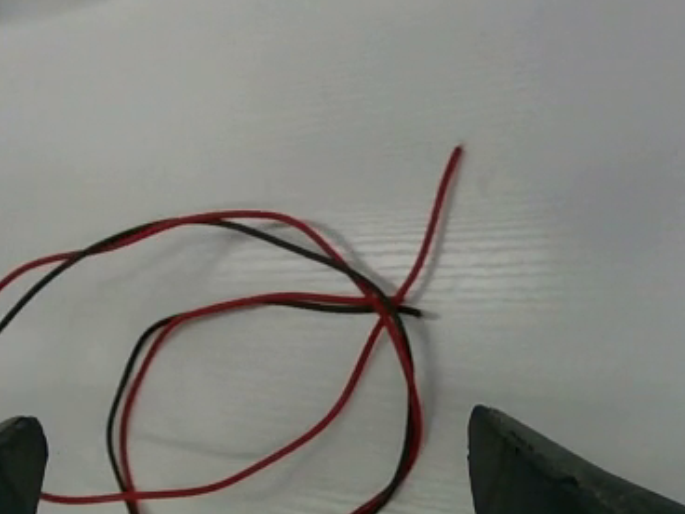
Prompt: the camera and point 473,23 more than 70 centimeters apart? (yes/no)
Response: no

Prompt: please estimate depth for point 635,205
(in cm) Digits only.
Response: 27.2

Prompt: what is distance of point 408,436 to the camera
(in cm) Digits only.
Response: 29.5

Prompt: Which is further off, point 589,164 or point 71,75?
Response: point 71,75

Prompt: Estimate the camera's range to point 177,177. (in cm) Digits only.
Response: 35.7

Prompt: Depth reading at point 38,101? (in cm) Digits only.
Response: 40.1

